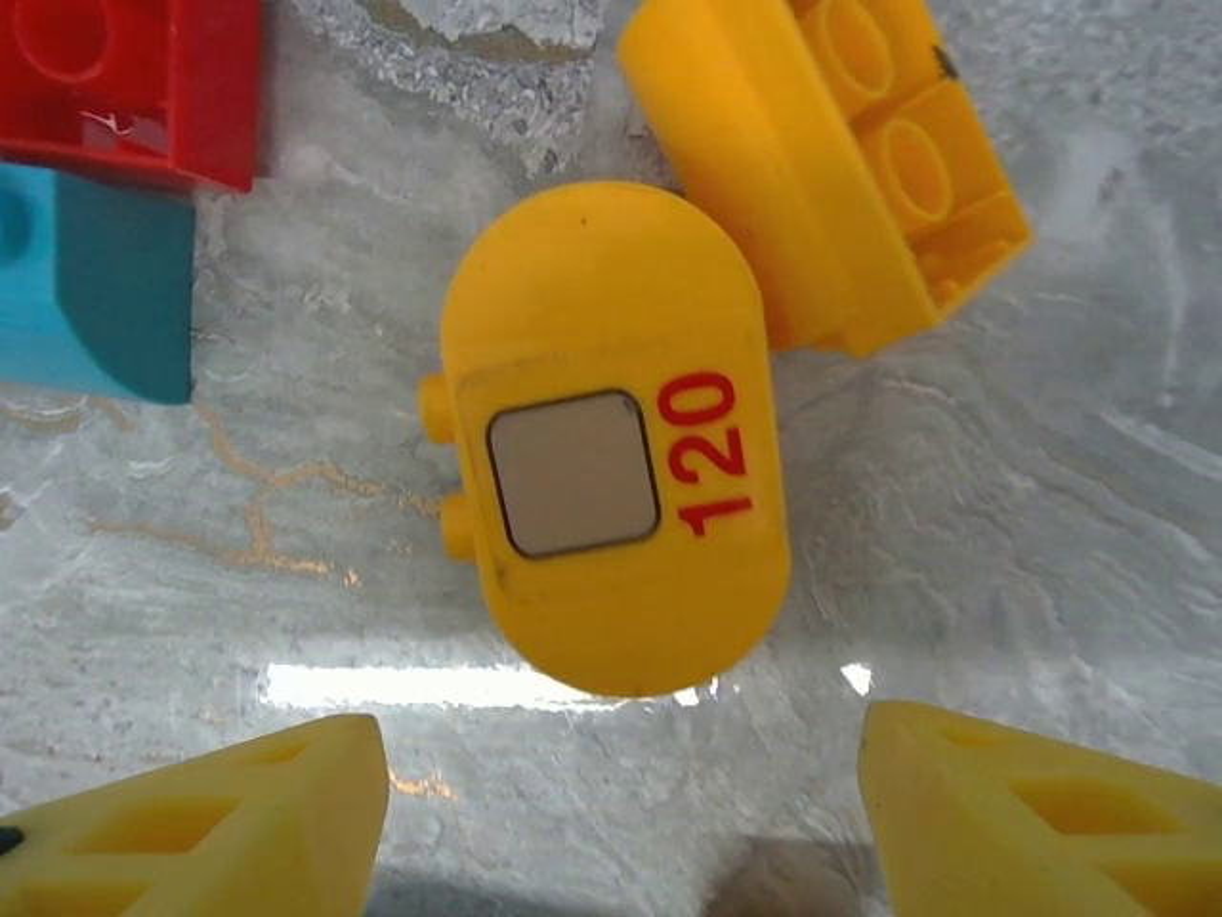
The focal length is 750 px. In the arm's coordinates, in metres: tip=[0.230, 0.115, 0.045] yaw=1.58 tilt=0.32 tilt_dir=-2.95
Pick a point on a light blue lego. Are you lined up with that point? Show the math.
Light blue lego: at (96, 256)
Going straight down, the gripper lands at: (632, 643)
Gap right in the image ≈ -0.068 m
Gap up in the image ≈ 0.062 m
Image right, in the arm's axes = (cos(yaw), sin(yaw)) = (cos(1.58), sin(1.58)) = (-0.009, 1.000)
Image up, in the arm's axes = (-sin(yaw), cos(yaw)) = (-1.000, -0.009)
Move = gap right × image right + gap up × image up = -0.068 × (-0.009, 1.000) + 0.062 × (-1.000, -0.009) = (-0.061, -0.069) m
Goal = tip + move = (0.230, 0.115) + (-0.061, -0.069) = (0.169, 0.046) m
Distance to move = √((-0.061)² + (-0.069)²) = 0.092 m
Lined up (within 0.02 m)? 0.092 ≥ 0.02, so no
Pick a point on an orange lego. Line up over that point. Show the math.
Orange lego: at (816, 125)
Going straight down, the gripper lands at: (632, 643)
Gap right in the image ≈ 0.023 m
Gap up in the image ≈ 0.072 m
Image right, in the arm's axes = (cos(yaw), sin(yaw)) = (cos(1.58), sin(1.58)) = (-0.009, 1.000)
Image up, in the arm's axes = (-sin(yaw), cos(yaw)) = (-1.000, -0.009)
Move = gap right × image right + gap up × image up = 0.023 × (-0.009, 1.000) + 0.072 × (-1.000, -0.009) = (-0.072, 0.022) m
Goal = tip + move = (0.230, 0.115) + (-0.072, 0.022) = (0.158, 0.137) m
Distance to move = √((-0.072)² + 0.022²) = 0.075 m
Lined up already (within 0.02 m)? 0.075 ≥ 0.02, so no
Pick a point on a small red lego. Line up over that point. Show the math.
Small red lego: at (134, 90)
Going straight down, the gripper lands at: (632, 643)
Gap right in the image ≈ -0.059 m
Gap up in the image ≈ 0.082 m
Image right, in the arm's axes = (cos(yaw), sin(yaw)) = (cos(1.58), sin(1.58)) = (-0.009, 1.000)
Image up, in the arm's axes = (-sin(yaw), cos(yaw)) = (-1.000, -0.009)
Move = gap right × image right + gap up × image up = -0.059 × (-0.009, 1.000) + 0.082 × (-1.000, -0.009) = (-0.081, -0.060) m
Goal = tip + move = (0.230, 0.115) + (-0.081, -0.060) = (0.149, 0.055) m
Distance to move = √((-0.081)² + (-0.060)²) = 0.101 m
Lined up already (within 0.02 m)? 0.101 ≥ 0.02, so no
